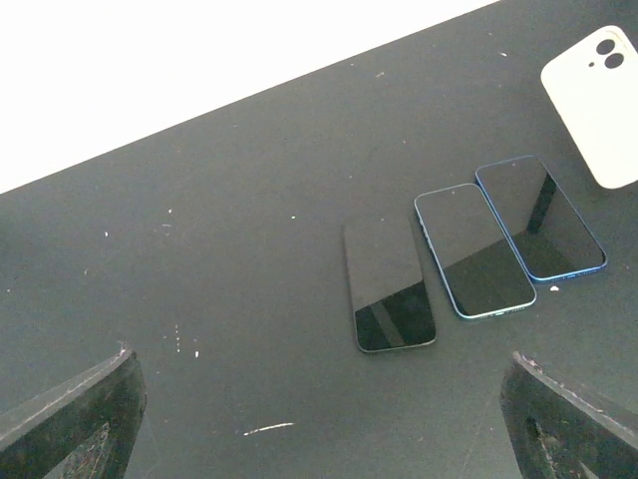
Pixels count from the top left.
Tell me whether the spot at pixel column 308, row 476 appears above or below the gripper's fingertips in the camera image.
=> below
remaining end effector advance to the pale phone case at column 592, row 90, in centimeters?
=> 34.0
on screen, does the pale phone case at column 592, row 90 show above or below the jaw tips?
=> above
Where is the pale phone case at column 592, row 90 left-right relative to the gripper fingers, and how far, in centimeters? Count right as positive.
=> +26.3
